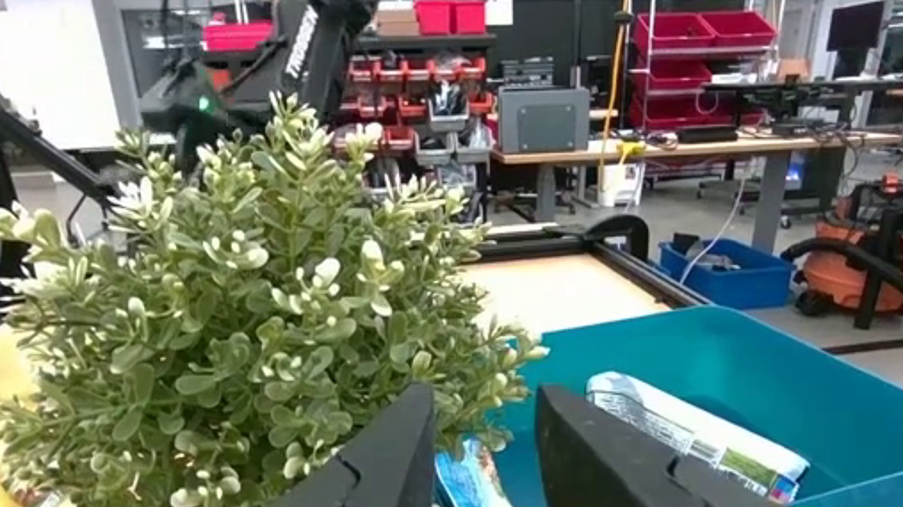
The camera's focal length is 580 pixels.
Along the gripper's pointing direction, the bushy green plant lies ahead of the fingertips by 5.0 cm.
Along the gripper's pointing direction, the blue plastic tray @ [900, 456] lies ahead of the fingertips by 15.6 cm.
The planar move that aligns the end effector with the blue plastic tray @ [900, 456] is 23.6 cm right and 12.3 cm down.
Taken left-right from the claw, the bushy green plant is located 6.8 cm left.
